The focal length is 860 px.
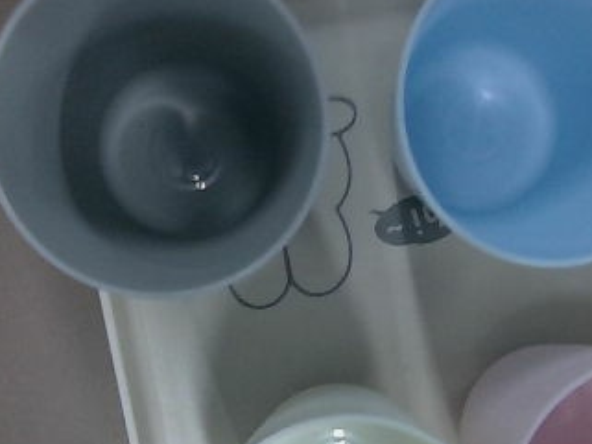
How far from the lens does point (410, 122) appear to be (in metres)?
0.271

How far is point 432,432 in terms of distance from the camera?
281 mm

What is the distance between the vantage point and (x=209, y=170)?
0.272m

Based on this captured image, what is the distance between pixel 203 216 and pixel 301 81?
78 millimetres

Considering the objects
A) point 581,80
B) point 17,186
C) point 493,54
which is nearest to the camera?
point 17,186

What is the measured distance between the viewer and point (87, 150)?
25.7cm

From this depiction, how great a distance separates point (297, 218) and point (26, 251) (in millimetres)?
117

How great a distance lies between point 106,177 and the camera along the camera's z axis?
0.267 metres

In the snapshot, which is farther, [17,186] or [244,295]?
[244,295]

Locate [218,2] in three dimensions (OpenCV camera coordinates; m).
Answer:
(-0.018, -0.052, 0.210)

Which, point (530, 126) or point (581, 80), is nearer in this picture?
point (581, 80)

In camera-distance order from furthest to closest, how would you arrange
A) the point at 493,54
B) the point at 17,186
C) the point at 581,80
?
the point at 493,54, the point at 581,80, the point at 17,186

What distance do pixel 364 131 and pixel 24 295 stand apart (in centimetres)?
11.9

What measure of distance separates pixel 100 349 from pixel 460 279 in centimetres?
11.9

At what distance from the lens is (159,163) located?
0.271 metres

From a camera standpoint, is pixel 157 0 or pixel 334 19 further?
pixel 334 19

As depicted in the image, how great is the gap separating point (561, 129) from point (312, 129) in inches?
3.87

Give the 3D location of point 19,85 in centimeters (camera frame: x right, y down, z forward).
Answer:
(-6.3, -3.1, 20.2)

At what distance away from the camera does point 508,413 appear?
0.707 ft

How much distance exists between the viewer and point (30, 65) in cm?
20.3

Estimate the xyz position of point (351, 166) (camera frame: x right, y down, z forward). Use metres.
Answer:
(0.018, -0.018, 0.276)

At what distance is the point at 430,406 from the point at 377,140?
90 mm

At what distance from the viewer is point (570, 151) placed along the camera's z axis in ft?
0.839
